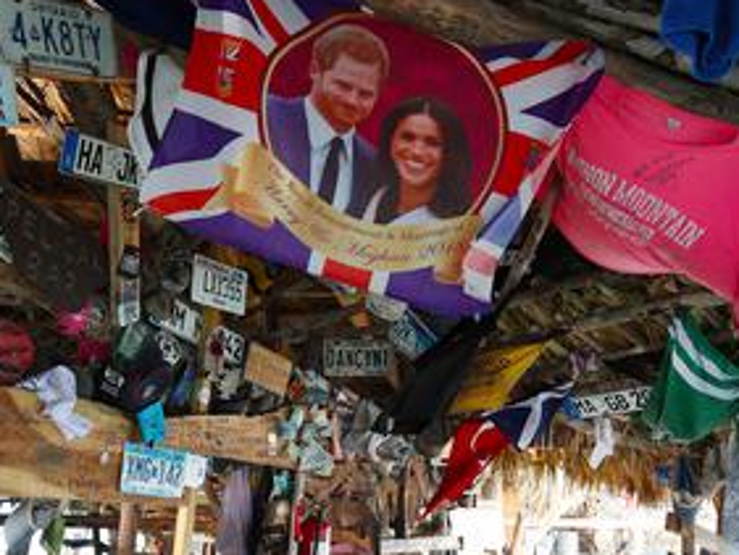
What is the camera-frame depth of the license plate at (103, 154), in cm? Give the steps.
Edges: (59, 149), (138, 170)
Physical span parallel to the image plane: about 37.4 cm
Span in pixels = sqrt((138 - 59)^2 + (170 - 149)^2) = 82 px
Focal length: about 890 px
Distance = focal length * physical span / span in pixels = 890 * 37.4 / 82 = 405.9 cm
